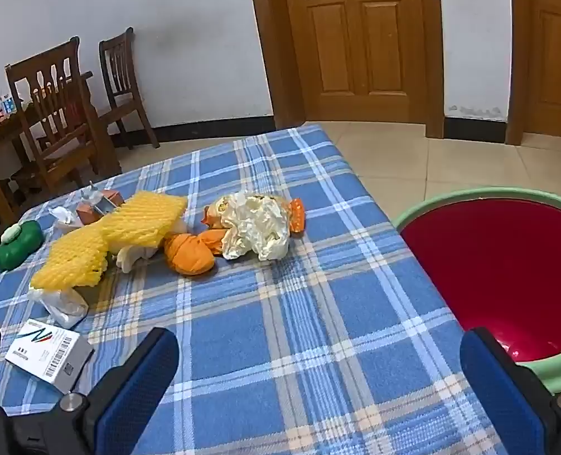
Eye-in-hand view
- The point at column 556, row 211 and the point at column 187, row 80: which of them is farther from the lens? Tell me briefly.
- The point at column 187, row 80, by depth.
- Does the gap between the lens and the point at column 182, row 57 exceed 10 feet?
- No.
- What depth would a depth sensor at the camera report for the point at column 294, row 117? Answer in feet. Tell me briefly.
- I'd say 6.7 feet.
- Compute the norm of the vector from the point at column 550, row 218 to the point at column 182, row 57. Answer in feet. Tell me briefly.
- Close to 7.3 feet.
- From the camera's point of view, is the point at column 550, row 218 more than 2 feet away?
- No.
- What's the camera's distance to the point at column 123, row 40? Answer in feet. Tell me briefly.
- Maybe 6.4 feet.
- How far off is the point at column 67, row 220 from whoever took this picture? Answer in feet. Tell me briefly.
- The point at column 67, row 220 sits about 1.0 feet away.
